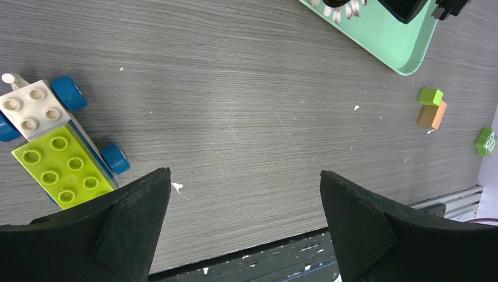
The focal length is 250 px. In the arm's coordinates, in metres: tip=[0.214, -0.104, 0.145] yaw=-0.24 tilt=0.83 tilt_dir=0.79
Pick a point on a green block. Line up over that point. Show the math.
Green block: pixel (431, 95)
Going straight down, the gripper lands at: (183, 138)
Offset right in the image ≈ 0.427 m
Offset up in the image ≈ 0.043 m
Image right, in the arm's axes = (cos(yaw), sin(yaw)) = (cos(-0.24), sin(-0.24)) = (0.971, -0.238)
Image up, in the arm's axes = (-sin(yaw), cos(yaw)) = (0.238, 0.971)
Move = offset right * image right + offset up * image up = 0.427 * (0.971, -0.238) + 0.043 * (0.238, 0.971) = (0.425, -0.060) m
Target = tip + move = (0.214, -0.104) + (0.425, -0.060) = (0.639, -0.164) m
Distance to move = sqrt(0.425^2 + (-0.060)^2) = 0.429 m
Lined up already (within 0.02 m)? 0.429 >= 0.02, so no
